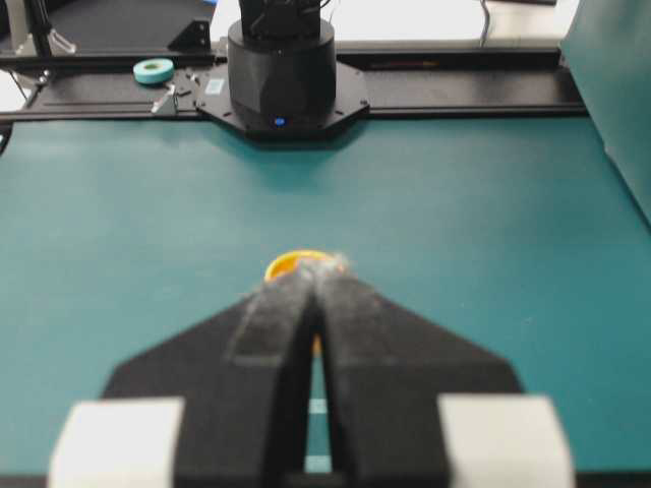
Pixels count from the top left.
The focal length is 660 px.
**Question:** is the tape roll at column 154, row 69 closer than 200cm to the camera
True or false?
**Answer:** true

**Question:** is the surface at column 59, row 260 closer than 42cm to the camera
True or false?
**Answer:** false

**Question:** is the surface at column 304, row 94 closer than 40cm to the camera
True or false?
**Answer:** false

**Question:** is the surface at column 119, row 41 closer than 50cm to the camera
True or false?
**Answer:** false

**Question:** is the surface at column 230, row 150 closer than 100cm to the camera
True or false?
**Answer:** true

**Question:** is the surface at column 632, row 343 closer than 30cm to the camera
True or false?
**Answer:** false

